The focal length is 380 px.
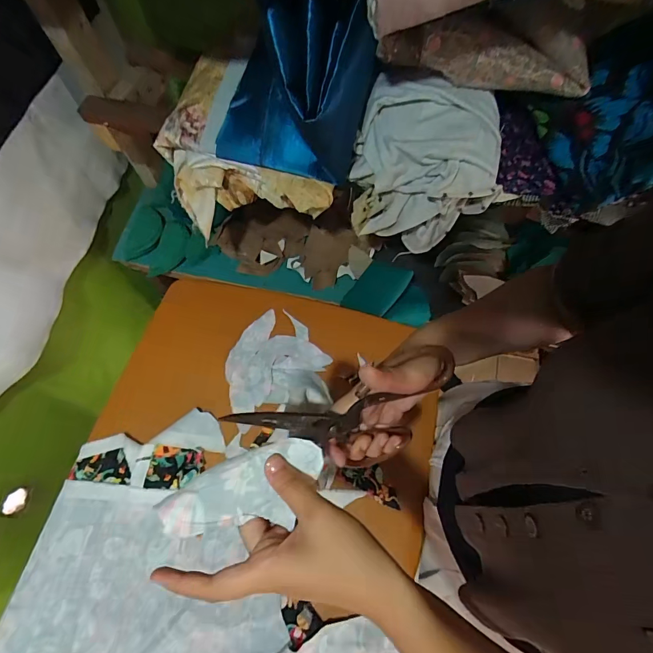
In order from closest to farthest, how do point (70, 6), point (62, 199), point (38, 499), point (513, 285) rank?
point (513, 285), point (70, 6), point (62, 199), point (38, 499)

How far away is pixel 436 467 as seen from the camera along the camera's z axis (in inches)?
17.90

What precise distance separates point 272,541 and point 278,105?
49.6 cm

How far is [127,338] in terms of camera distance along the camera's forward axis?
3.011 ft

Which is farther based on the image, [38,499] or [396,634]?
[38,499]

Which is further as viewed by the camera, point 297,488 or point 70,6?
point 70,6

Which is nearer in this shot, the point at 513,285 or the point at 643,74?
the point at 513,285

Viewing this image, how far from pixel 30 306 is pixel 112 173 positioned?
33.2 cm

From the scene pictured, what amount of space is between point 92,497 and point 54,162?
577 mm

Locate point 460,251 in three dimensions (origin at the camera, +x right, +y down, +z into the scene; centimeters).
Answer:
(25.0, -14.0, 71.8)

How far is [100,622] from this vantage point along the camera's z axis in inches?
18.36

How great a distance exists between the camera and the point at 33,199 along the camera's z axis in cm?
67.8

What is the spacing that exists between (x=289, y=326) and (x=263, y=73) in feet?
1.18

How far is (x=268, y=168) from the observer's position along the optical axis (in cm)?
51.5

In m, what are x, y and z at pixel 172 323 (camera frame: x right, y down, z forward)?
(-0.253, -0.004, 0.629)

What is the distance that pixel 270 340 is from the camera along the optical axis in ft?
2.00

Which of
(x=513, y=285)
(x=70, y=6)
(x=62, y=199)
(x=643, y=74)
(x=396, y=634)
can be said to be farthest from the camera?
(x=62, y=199)

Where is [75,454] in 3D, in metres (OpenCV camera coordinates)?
(-0.572, 0.290, 0.874)

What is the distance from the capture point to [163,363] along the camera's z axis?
634 millimetres

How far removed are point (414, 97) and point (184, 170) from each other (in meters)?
0.32

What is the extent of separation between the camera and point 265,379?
584 millimetres

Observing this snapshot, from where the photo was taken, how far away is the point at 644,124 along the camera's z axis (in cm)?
43.5

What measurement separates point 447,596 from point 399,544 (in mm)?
74
